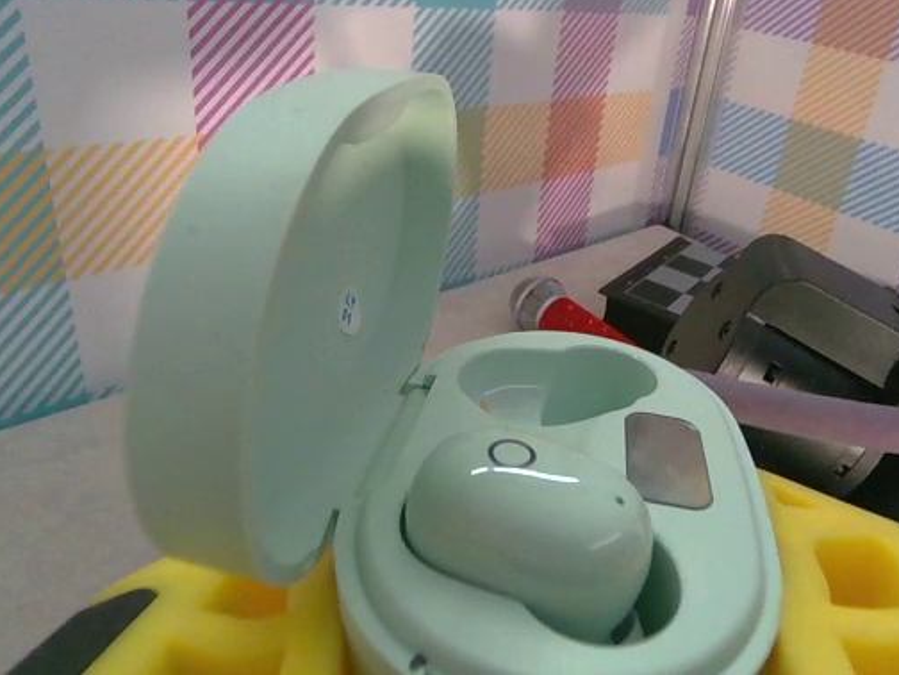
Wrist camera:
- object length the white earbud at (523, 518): 21 millimetres
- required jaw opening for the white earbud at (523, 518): 13 millimetres
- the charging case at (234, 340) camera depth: 48 millimetres
